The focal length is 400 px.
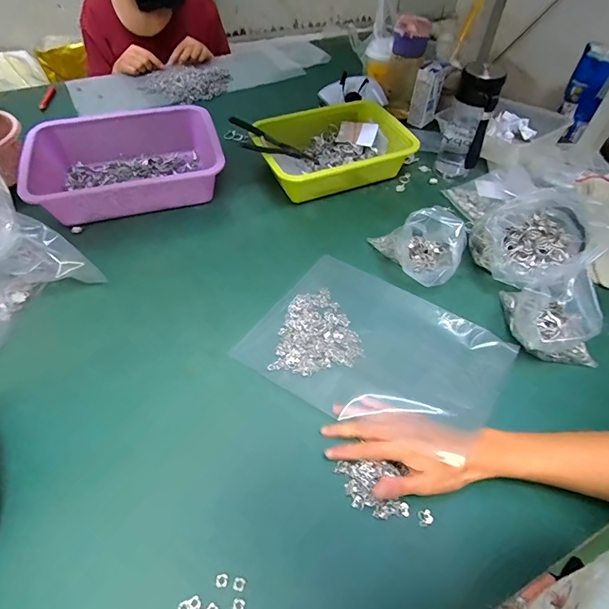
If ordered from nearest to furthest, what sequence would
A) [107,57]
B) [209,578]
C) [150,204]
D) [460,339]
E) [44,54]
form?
[209,578] < [460,339] < [150,204] < [107,57] < [44,54]

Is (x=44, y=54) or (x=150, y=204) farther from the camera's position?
(x=44, y=54)

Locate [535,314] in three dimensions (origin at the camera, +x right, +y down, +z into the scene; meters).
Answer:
(0.295, 0.013, 0.504)

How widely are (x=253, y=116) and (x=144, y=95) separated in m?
0.254

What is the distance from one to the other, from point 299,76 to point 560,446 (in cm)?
98.7

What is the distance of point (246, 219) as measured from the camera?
0.654 m

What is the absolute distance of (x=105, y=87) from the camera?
92.9 centimetres

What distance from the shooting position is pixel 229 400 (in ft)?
1.504

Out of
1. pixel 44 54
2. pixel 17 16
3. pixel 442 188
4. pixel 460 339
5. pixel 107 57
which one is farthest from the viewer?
pixel 17 16

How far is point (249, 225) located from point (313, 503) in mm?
426

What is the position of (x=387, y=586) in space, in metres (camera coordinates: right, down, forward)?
(0.074, 0.253, 0.353)

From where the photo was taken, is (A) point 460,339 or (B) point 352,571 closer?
(B) point 352,571

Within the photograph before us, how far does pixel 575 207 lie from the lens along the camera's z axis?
0.530 metres

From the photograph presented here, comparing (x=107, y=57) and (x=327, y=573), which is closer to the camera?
(x=327, y=573)

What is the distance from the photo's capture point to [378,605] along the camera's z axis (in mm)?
346

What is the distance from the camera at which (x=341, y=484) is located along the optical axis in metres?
0.406

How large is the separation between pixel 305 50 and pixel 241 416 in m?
1.034

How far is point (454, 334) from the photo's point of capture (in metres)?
0.518

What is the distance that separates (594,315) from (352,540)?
0.357 meters

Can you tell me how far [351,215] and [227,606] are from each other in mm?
550

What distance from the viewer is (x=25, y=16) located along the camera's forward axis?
1503 millimetres

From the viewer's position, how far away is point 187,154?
30.20 inches

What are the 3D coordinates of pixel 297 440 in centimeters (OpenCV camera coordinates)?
(-0.8, 14.9, 43.2)
